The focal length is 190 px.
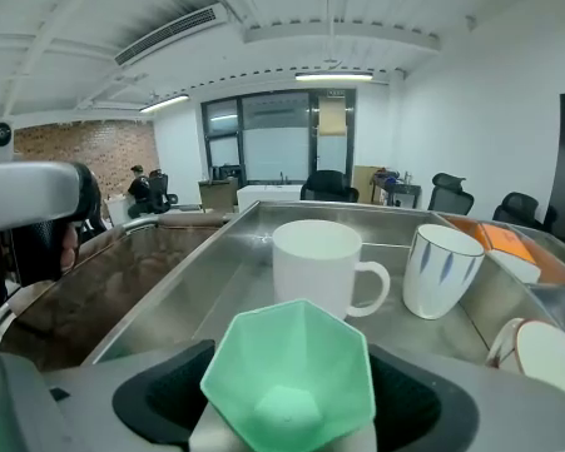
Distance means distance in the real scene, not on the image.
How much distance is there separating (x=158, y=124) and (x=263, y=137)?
9.227 feet

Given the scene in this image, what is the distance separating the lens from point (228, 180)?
13.233 ft

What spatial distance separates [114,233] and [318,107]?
4.403 m

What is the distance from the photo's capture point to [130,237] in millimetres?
372

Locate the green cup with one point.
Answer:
(288,378)

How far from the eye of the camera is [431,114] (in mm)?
2056

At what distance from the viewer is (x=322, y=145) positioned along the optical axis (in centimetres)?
401.9

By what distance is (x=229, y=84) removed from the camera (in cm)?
375.8

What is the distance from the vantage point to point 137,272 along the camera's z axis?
386mm

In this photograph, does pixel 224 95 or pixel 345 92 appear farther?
pixel 224 95

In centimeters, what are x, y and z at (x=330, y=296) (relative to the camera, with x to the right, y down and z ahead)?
(4.1, 5.9, 15.1)

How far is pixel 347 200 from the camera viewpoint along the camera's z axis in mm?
1381

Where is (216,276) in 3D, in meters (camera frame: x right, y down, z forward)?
(-0.079, 0.058, 0.212)

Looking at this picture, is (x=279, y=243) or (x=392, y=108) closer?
(x=279, y=243)

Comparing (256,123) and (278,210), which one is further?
(256,123)

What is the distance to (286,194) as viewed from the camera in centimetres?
375.5

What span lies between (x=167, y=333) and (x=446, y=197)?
212.7cm

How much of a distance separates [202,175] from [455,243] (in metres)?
5.021
